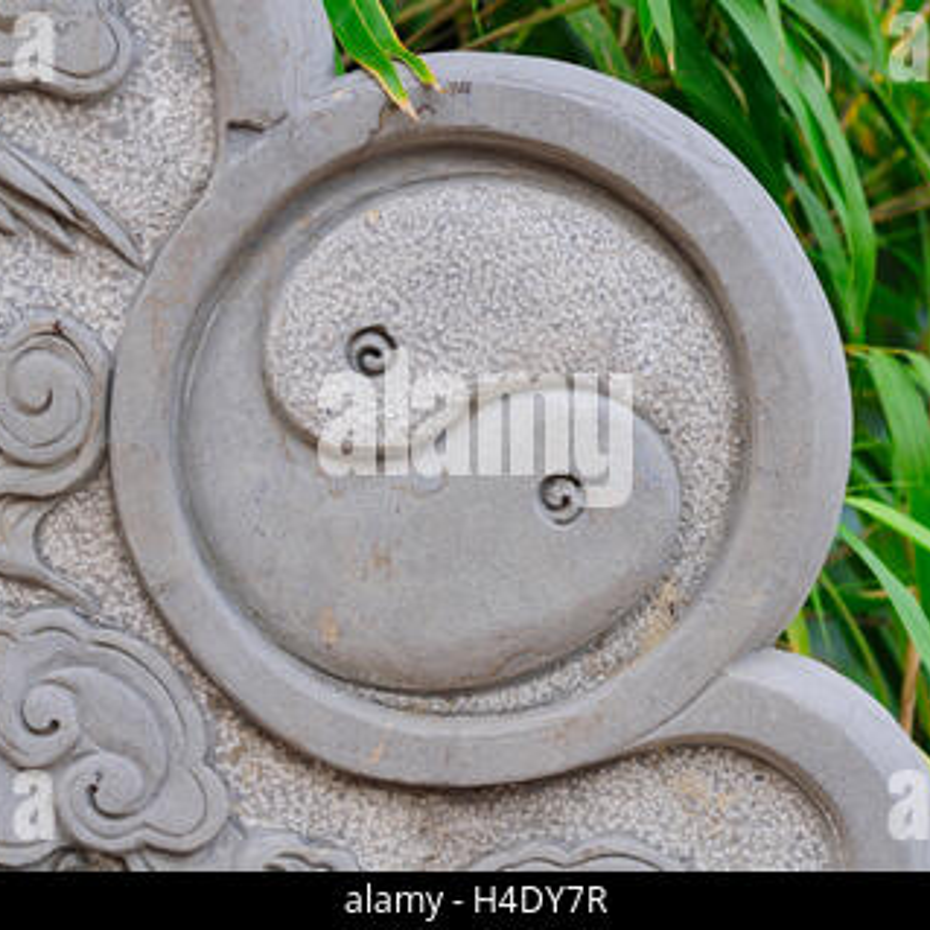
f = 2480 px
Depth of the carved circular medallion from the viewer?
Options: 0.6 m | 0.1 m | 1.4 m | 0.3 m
1.4 m
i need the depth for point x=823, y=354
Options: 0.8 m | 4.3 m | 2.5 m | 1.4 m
1.4 m
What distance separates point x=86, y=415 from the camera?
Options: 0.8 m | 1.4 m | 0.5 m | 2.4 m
1.4 m
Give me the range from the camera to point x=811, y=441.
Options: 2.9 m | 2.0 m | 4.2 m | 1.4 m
1.4 m
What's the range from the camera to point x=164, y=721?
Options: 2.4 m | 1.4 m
1.4 m
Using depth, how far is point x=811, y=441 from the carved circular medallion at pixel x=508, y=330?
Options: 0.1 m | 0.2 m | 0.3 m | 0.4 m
0.2 m
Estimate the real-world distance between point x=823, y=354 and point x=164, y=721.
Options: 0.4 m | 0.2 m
0.4 m
